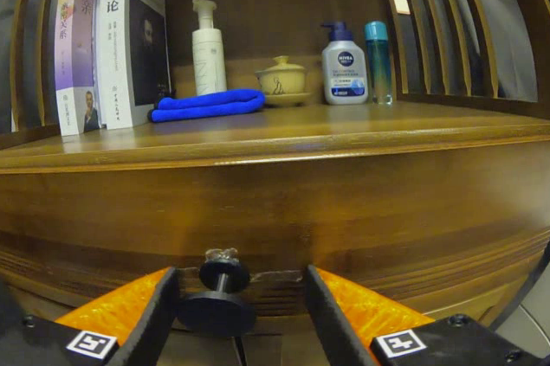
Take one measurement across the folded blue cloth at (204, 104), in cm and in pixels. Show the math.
True size ≈ 13.6 cm
Edge pixels: (152, 110), (264, 99)
Apparent size = √((264 − 152)² + (110 − 99)²) = 113 px
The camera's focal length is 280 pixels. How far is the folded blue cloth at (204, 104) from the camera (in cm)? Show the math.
Distance from the camera = focal length × true size ÷ apparent size = 280 × 13.6 ÷ 113 = 33.7 cm
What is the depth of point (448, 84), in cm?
29.3
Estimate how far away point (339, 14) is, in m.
0.425
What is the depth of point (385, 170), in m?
0.126
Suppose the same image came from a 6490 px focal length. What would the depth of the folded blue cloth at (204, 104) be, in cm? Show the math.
Distance from the camera = focal length × true size ÷ apparent size = 6490 × 13.6 ÷ 113 = 781.1 cm
